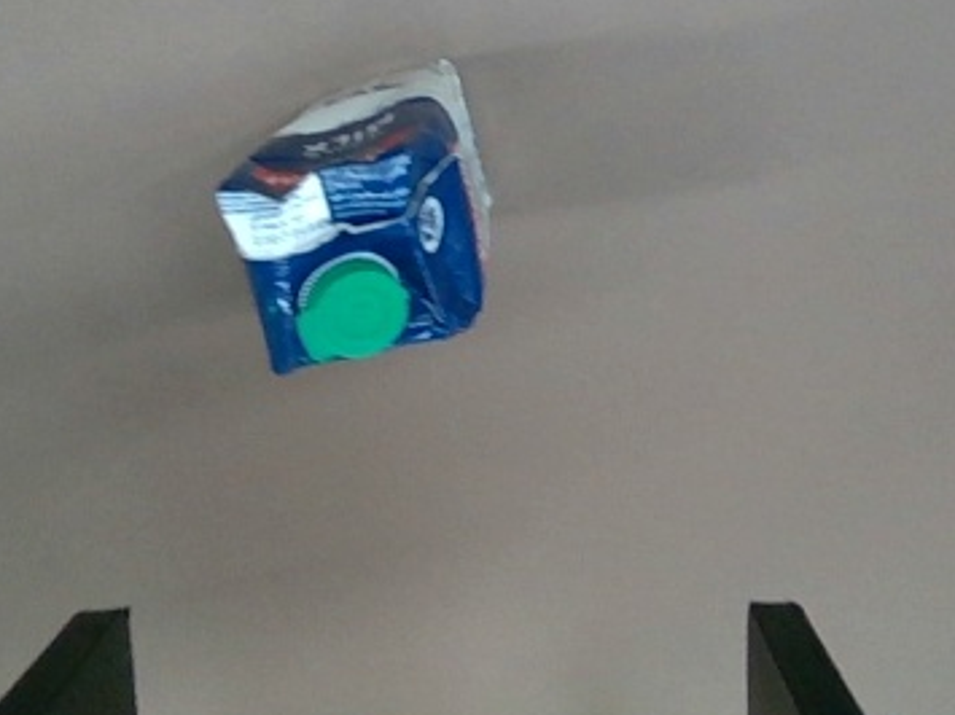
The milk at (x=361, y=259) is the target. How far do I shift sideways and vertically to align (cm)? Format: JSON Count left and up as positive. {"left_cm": 3, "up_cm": 4}
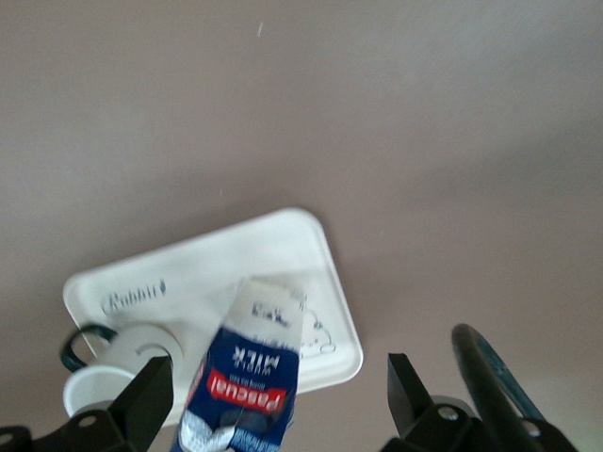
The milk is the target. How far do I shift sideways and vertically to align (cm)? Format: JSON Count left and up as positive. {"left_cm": 2, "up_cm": -5}
